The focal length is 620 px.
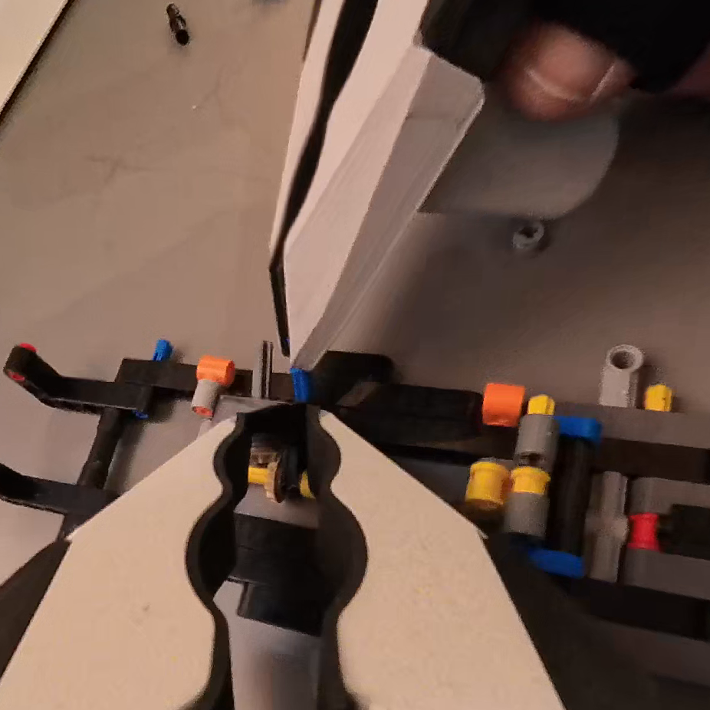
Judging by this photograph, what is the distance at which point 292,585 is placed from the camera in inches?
5.41

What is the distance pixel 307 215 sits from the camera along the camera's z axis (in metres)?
0.13

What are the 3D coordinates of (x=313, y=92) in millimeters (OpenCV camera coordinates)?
(-10, -53, 145)

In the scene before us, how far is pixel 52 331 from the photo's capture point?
7.81 inches

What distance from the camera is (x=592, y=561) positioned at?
0.431ft

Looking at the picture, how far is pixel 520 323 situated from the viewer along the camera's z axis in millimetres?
170

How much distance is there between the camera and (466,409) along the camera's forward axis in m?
0.15

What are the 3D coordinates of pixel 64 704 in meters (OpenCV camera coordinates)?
(-0.032, 0.039, 0.059)

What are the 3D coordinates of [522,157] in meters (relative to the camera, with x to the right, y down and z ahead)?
(0.032, -0.036, 0.137)

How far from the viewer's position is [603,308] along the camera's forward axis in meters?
0.17

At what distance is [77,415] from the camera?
0.18 metres

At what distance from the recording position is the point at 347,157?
12.0cm
